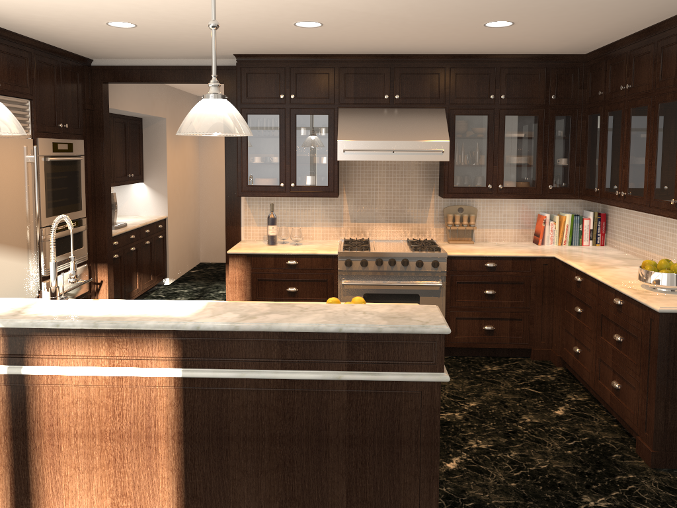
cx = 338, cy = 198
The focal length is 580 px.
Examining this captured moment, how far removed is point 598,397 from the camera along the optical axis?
4.13m

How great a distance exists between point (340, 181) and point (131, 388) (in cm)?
344

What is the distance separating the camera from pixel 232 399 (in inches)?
88.9

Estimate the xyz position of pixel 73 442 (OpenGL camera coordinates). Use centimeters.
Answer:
(-104, -95, -229)

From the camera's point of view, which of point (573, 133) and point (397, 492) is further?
point (573, 133)

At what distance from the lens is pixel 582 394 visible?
4233mm

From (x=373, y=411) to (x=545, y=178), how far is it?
11.4 feet

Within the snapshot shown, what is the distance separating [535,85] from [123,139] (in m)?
4.64

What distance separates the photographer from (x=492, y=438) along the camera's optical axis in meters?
3.57

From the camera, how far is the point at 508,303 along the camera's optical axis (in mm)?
4914

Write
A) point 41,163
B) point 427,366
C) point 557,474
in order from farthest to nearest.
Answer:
point 41,163, point 557,474, point 427,366

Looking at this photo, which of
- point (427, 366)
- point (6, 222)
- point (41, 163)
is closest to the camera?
point (427, 366)

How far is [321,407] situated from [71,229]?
59.9 inches

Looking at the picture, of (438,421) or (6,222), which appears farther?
(6,222)

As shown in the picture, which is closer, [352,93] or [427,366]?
[427,366]

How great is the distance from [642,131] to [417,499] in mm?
3006

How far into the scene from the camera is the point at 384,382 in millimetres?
2224

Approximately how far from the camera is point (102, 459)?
229 cm

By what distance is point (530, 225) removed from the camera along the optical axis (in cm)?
546

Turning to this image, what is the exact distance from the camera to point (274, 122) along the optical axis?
16.9 ft

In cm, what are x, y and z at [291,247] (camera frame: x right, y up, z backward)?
(-42, -42, -513)

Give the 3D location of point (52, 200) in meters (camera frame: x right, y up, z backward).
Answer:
(-2.34, -0.01, -4.77)

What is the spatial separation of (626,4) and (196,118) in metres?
2.57
